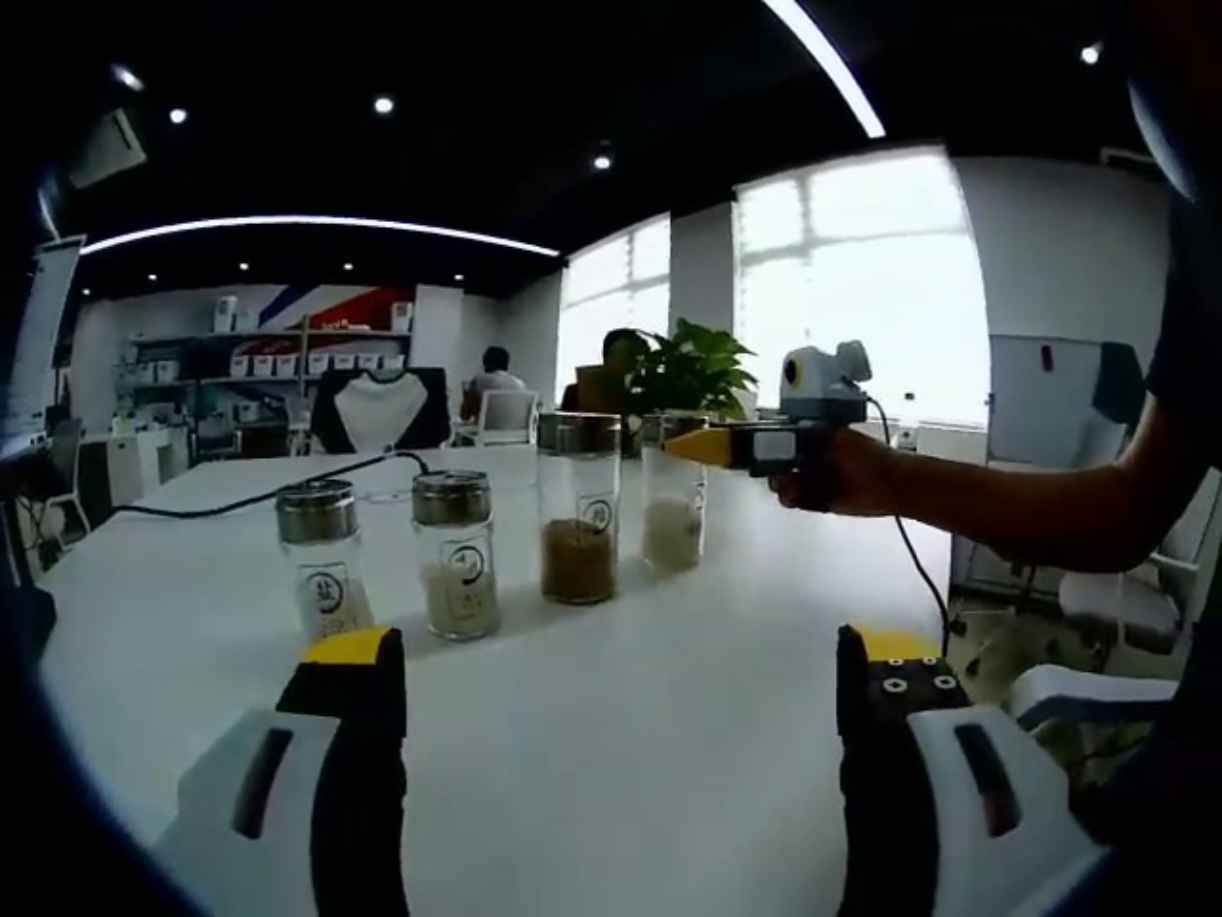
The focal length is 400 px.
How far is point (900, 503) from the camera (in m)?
0.263
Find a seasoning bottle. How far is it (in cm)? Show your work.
Pixel: (579, 444)
Edges: (539, 508), (617, 508)
Size in the image = 617 - 539 = 78 px
Actual size ≈ 4.9 cm
Depth = focal length · actual size / size in the image = 400 · 4.9 / 78 = 25.1 cm
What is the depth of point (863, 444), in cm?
28.5
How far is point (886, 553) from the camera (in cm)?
33.5
